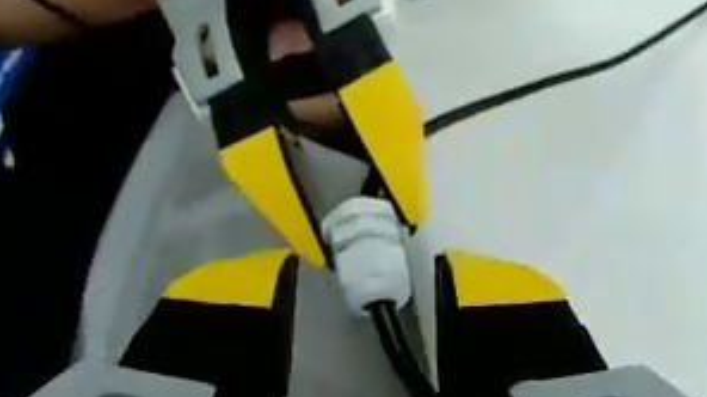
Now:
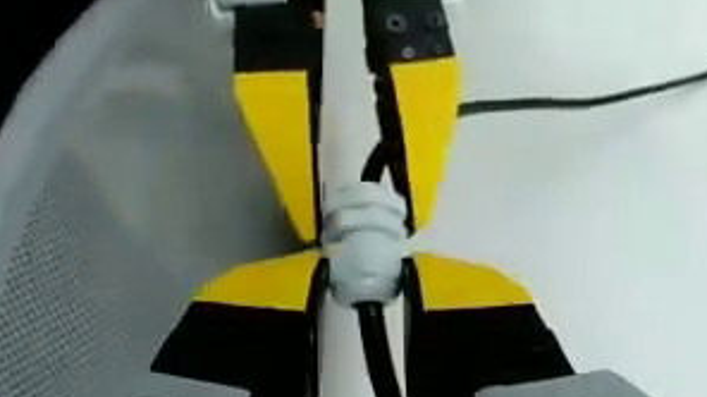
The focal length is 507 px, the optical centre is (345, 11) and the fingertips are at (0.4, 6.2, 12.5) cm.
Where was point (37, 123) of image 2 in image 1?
[121, 260]
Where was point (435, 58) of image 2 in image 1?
[375, 68]
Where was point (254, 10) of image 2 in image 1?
[221, 96]
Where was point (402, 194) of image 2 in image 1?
[386, 198]
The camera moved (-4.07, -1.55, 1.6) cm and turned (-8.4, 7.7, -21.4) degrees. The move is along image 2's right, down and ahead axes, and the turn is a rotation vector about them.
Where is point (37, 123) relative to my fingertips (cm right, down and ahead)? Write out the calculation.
Match in image 1: (121, 260)
Lens distortion: too large to triangulate
Depth ~ 22.8 cm
Right of the camera ~ -16.3 cm
Down from the camera ~ 5.9 cm
From the fingertips = (right, down, depth) - fingertips = (-16.3, 5.9, 22.8) - (0.4, 6.2, 12.5) = (-16.7, -0.3, 10.3) cm
Between the fingers? no
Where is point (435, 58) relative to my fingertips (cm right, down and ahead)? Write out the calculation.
Match in image 1: (375, 68)
Lens distortion: small
Without the rotation = (375, 68) rotated by (8.4, -7.7, 21.4) degrees = (299, -11)
Parallax in x = 299 - 435 = -136 px
Pixels from centre = 299 - 345 = -46 px
Depth = (focal length * move right - pixels from centre * move ahead) / parallax = (507 * (-4.07) - (-46) * 1.6) / (-136) = (-2063.49 - (-73.6)) / (-136) = -1989.89 / (-136) = 14.6 cm
Right of the camera = (x - centre x) * depth / focal length = (435 - 345) * 14.6 / 507 = 2.6 cm
Down from the camera = (y - centre y) * depth / focal length = (58 - 11) * 14.6 / 507 = 1.4 cm
From the fingertips = (right, down, depth) - fingertips = (2.6, 1.4, 14.6) - (0.4, 6.2, 12.5) = (2.2, -4.8, 2.1) cm
Between the fingers? no
